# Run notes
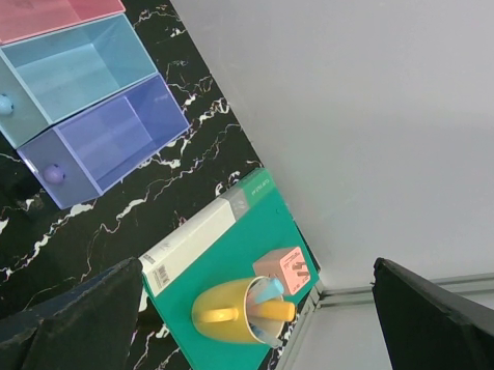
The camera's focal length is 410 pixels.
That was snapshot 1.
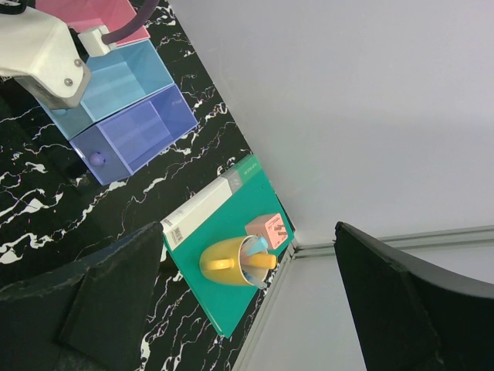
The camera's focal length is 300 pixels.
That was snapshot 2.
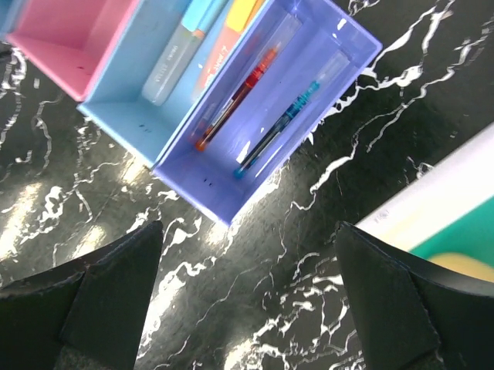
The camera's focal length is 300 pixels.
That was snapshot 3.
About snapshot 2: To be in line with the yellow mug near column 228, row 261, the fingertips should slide 30 millimeters left.
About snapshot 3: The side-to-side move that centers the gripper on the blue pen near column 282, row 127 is 31 millimeters right.
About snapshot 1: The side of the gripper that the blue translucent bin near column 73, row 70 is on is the left.
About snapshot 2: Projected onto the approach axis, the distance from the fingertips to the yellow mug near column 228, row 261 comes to 131 millimeters.
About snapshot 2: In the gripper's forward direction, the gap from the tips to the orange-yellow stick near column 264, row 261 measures 152 millimeters.
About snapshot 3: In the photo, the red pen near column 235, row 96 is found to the left of the gripper.
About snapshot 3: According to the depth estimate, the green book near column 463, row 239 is 272 millimeters from the camera.
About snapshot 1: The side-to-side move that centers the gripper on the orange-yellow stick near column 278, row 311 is 26 millimeters right.
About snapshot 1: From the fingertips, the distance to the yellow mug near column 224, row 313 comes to 319 millimeters.
